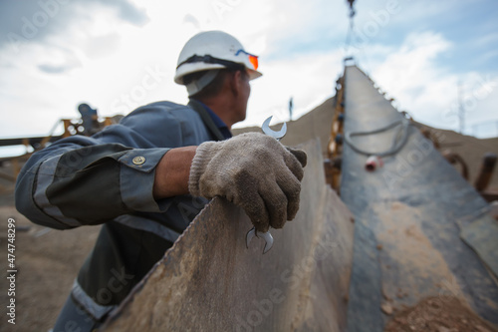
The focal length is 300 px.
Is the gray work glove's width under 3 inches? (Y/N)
N
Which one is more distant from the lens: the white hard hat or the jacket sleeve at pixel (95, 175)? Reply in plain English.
I think the white hard hat.
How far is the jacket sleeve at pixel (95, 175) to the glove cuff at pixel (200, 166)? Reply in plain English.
The distance is about 6.8 inches.
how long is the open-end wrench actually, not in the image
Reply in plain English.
I'd put the open-end wrench at 8.1 inches.
